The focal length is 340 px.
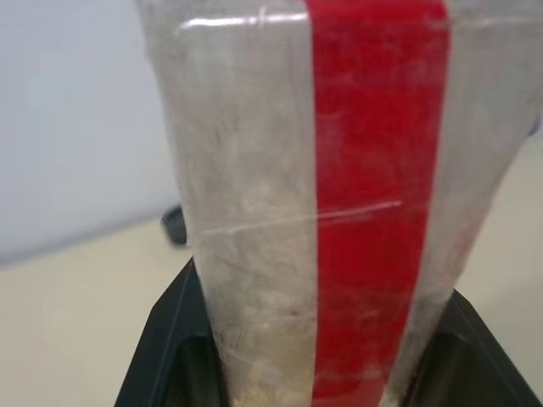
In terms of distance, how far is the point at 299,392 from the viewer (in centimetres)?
6.4

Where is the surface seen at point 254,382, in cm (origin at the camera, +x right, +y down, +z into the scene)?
(-0.4, 3.5, 6.4)

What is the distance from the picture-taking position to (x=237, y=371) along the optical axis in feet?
0.212

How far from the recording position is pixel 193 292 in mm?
66

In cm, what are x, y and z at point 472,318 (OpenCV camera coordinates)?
(4.0, 2.3, 6.7)

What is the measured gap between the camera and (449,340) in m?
0.063

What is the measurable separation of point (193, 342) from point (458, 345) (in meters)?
0.049

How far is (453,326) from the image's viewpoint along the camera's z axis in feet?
0.211

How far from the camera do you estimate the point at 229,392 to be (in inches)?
2.56

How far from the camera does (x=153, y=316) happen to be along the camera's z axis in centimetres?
6.5

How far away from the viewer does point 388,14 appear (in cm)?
7.1

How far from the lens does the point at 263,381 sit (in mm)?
64

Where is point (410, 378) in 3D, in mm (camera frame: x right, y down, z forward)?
(27, 34, 65)
